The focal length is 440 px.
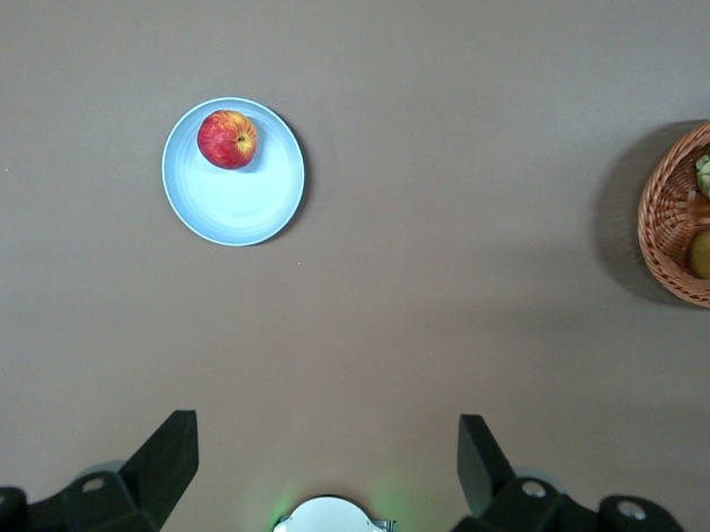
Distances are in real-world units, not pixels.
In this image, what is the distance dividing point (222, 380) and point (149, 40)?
1.634 feet

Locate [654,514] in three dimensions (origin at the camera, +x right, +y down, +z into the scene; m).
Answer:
(0.064, 0.053, 0.093)

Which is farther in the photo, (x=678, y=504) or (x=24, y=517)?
(x=678, y=504)

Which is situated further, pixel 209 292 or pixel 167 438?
pixel 209 292

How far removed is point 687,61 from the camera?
1.851 feet

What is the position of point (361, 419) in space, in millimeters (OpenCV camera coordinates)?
(11, 238, 681)

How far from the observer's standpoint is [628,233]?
60.5 centimetres

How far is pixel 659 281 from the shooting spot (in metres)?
0.614

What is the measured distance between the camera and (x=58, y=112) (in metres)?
0.628

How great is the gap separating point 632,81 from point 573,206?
17.2 centimetres

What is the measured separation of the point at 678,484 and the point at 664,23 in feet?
2.153

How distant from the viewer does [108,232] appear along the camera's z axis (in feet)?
2.148

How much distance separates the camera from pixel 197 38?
599 mm

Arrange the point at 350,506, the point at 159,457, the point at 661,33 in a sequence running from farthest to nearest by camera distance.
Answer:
the point at 350,506 → the point at 661,33 → the point at 159,457

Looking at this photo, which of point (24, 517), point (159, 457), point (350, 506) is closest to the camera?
point (24, 517)

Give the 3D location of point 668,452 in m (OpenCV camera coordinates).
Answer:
(0.472, 0.281, 0.655)

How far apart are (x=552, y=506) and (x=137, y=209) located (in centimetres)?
67.0

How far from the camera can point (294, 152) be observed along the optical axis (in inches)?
23.57

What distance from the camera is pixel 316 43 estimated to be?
1.935 feet

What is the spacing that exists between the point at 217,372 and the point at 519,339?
18.02 inches

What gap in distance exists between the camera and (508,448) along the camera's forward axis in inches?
26.46

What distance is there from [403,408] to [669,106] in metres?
0.552
